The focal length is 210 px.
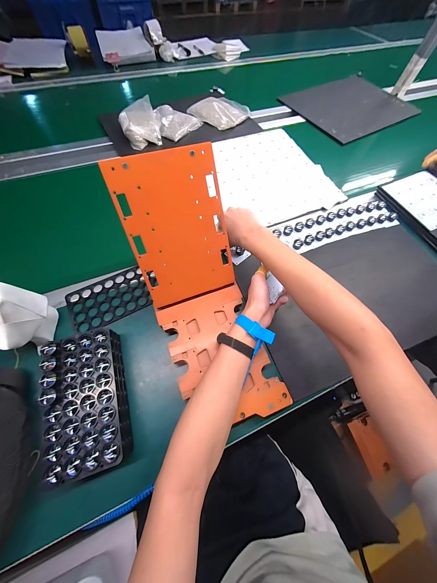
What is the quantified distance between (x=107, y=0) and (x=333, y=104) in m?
1.807

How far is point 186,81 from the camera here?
3.230 feet

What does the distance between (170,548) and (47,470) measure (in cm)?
18.7

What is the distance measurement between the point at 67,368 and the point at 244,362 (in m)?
0.275

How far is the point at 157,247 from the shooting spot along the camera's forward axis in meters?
0.337

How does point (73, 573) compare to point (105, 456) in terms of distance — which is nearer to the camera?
point (105, 456)

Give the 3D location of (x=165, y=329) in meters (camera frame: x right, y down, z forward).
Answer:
(-0.096, 0.069, 0.376)

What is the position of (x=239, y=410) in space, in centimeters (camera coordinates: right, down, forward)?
(3.3, 18.8, 32.5)

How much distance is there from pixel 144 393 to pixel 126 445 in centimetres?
7.5

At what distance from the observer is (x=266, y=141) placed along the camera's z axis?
0.679 meters

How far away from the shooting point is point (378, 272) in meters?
0.463

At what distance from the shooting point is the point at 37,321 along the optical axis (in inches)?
13.57

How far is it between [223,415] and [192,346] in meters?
0.122

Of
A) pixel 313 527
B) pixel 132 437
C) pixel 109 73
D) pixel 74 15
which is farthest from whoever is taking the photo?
pixel 74 15

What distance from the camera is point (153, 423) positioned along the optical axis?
1.129 ft

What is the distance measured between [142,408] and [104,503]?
0.402 feet

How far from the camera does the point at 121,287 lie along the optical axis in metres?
0.438

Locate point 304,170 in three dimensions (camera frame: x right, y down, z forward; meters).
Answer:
(0.268, -0.376, 0.637)

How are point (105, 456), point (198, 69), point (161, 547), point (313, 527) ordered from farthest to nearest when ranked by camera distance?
point (198, 69), point (313, 527), point (105, 456), point (161, 547)

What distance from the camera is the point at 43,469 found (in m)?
0.265

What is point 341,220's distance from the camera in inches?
21.35

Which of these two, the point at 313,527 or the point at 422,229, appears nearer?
the point at 313,527
